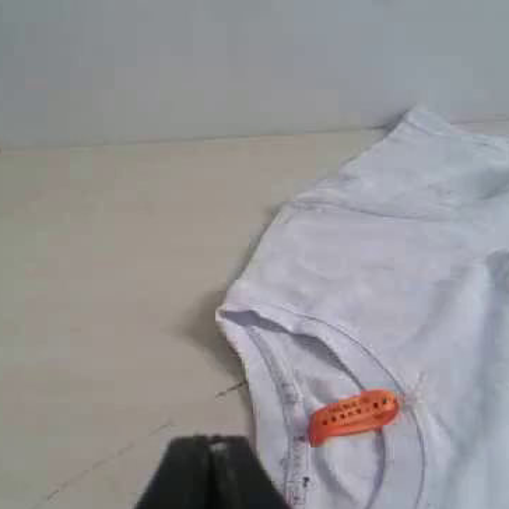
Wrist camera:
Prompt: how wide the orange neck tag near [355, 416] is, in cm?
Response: It measures about 1.9 cm.

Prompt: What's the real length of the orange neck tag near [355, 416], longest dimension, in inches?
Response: It comes to about 2.1 in.

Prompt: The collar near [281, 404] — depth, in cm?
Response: Its depth is about 37.4 cm.

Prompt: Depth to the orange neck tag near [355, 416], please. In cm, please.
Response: I'd say 35.1 cm.

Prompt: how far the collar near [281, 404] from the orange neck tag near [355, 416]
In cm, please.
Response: Just about 4.2 cm.

